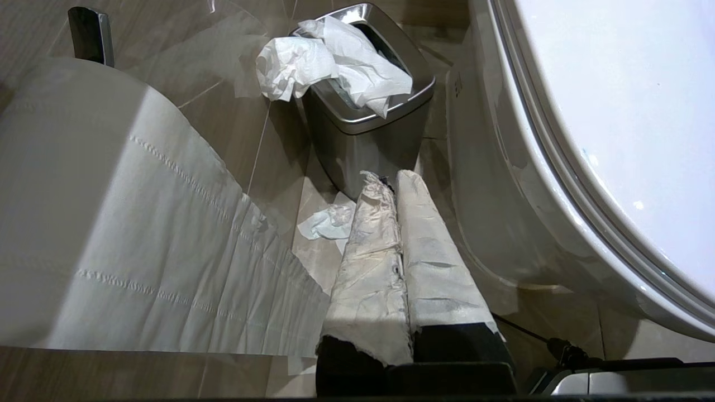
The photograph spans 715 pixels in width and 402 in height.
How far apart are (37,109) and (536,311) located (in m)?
0.79

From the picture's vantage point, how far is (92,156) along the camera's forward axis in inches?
4.95

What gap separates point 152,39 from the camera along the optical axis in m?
0.25

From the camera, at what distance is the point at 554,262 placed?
436 millimetres

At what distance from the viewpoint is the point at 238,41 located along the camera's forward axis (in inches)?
15.63

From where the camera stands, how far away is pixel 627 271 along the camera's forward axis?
0.30 meters

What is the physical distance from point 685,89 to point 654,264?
178 millimetres

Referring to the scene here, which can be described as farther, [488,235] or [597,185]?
[488,235]

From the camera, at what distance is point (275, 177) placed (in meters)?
0.61

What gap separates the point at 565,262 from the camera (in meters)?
0.39

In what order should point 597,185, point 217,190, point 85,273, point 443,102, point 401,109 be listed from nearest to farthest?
point 85,273
point 217,190
point 597,185
point 401,109
point 443,102

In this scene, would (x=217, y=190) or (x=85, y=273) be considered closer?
(x=85, y=273)

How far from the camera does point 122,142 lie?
13.2 cm

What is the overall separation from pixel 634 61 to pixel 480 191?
335 millimetres

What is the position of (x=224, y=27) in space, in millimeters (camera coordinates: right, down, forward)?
(-133, -179, 358)

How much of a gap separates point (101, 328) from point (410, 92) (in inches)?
19.23

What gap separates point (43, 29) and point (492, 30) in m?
0.41

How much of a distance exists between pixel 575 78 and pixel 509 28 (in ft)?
0.33

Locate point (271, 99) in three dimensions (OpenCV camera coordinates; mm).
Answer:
(-127, -160, 535)

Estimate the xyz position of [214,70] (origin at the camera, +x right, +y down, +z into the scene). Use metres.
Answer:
(-0.139, -0.133, 0.348)

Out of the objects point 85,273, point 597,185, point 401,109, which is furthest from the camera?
point 401,109

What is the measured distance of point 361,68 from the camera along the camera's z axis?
577 mm

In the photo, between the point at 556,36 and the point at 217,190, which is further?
the point at 556,36
